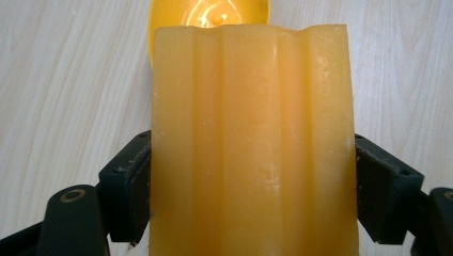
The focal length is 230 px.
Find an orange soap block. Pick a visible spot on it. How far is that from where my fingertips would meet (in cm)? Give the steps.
Where the fingertips would meet: pixel (246, 143), depth: about 11.4 cm
Orange soap block: pixel (253, 148), depth: about 7.3 cm
Ahead = object depth - fingertip depth = 7.3 - 11.4 = -4.1 cm
Right of the fingertips: about -0.1 cm
Down from the fingertips: about -0.1 cm
Distance = sqrt(ahead^2 + right^2 + down^2) = sqrt((-4.1)^2 + (-0.1)^2 + (-0.1)^2) = 4.1 cm
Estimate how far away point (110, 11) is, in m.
0.218
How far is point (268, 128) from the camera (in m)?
0.073
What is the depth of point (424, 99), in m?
0.177
